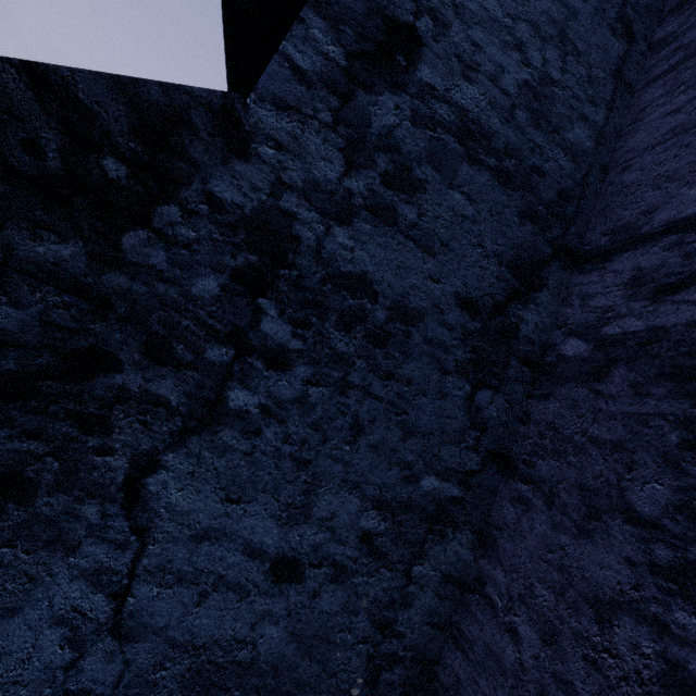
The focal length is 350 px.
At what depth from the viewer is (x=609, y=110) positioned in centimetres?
273

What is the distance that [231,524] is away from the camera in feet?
5.83

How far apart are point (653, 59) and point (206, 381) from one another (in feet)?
13.8

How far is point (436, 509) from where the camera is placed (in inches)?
82.7

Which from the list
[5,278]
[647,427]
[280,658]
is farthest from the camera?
[280,658]

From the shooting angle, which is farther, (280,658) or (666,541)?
(280,658)

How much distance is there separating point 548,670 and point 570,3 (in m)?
4.29

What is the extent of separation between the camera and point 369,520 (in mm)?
1984

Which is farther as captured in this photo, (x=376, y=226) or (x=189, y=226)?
(x=376, y=226)

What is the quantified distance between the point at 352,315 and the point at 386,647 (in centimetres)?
189

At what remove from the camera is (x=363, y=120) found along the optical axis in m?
2.10

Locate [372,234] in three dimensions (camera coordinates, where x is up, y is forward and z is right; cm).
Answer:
(68, 208, 15)

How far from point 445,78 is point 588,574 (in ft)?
9.58

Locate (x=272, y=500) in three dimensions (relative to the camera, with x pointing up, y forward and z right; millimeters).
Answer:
(-810, 1844, -400)

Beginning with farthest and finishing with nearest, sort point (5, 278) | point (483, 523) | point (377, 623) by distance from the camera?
point (483, 523) > point (377, 623) > point (5, 278)

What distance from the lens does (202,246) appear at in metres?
1.80

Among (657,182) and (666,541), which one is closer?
(666,541)

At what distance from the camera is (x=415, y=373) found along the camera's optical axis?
2.12 meters

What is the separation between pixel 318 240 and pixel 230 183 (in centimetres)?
55

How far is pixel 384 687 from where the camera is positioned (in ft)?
6.38

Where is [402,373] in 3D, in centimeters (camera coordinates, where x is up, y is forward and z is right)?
(-15, 210, 33)

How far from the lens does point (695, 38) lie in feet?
8.21

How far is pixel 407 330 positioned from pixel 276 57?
1716mm
